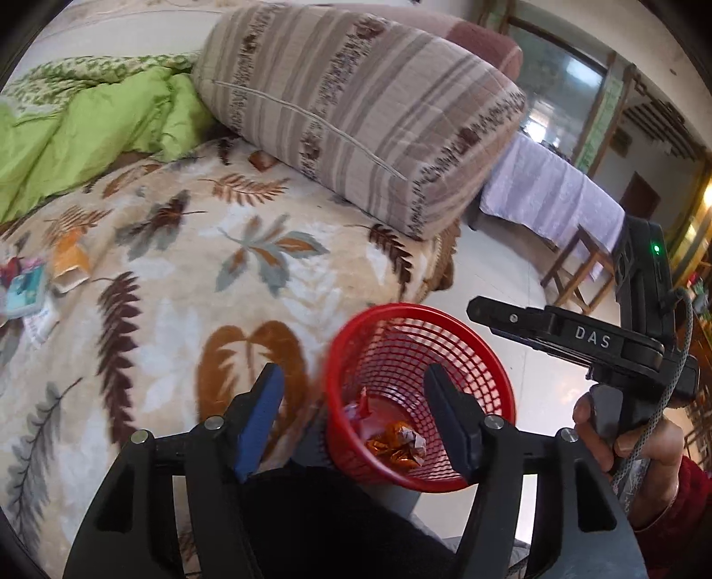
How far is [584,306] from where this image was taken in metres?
1.154

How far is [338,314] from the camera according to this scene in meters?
0.296

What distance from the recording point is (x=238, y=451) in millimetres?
65

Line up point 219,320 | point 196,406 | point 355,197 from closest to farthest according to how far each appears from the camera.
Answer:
1. point 196,406
2. point 219,320
3. point 355,197

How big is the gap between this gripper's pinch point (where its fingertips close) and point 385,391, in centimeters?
28.6

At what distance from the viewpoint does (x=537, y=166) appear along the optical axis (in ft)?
4.172

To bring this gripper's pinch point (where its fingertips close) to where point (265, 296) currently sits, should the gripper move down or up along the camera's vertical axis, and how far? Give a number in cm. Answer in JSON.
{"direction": "up", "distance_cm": 3.5}

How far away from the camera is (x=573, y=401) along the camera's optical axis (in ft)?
2.729

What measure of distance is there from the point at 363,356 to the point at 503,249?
171.5cm

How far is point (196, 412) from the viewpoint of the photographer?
0.572 ft

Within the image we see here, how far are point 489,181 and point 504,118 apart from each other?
1.473 metres

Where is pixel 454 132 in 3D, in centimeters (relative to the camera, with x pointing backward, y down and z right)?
(-30.9, -22.5, 13.7)

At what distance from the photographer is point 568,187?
47.60 inches

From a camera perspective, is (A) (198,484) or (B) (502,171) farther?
(B) (502,171)

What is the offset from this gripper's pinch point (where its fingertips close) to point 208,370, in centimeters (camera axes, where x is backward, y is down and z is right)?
(-6.9, 2.7, -12.2)

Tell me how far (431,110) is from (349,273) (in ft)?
0.857

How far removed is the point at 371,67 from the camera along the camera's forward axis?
12.58 inches

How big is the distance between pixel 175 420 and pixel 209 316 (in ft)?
0.348

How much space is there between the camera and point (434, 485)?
0.169m

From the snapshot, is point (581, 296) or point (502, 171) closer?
point (581, 296)

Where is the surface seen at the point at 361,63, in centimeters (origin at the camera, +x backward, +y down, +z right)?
(-32.4, -37.7, 1.0)

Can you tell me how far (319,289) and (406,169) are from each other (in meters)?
0.208

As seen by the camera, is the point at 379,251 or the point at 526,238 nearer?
the point at 379,251

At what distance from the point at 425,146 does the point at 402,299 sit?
0.745 feet

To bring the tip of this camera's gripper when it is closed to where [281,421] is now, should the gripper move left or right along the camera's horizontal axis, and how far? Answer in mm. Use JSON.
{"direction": "left", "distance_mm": 64}

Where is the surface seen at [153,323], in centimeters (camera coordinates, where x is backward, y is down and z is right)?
(-20.6, 2.5, -18.9)

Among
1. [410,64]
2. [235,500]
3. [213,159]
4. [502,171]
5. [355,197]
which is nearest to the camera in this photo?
[235,500]
